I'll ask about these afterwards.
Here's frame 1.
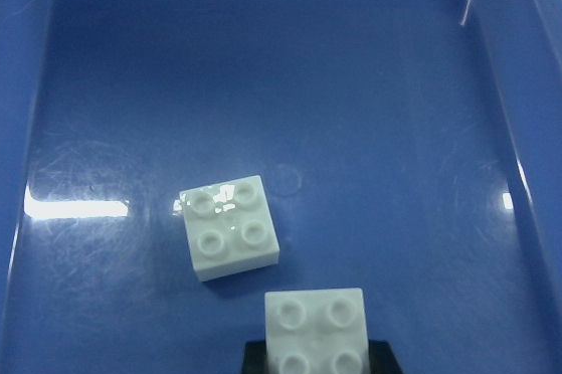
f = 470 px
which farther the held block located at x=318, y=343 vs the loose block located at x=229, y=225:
the loose block
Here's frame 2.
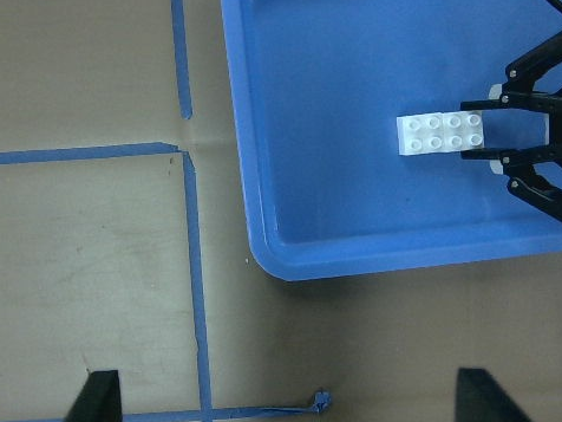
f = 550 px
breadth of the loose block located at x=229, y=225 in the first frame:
3 cm
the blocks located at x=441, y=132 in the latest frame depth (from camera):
45 cm
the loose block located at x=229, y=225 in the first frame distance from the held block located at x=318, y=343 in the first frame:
6 cm
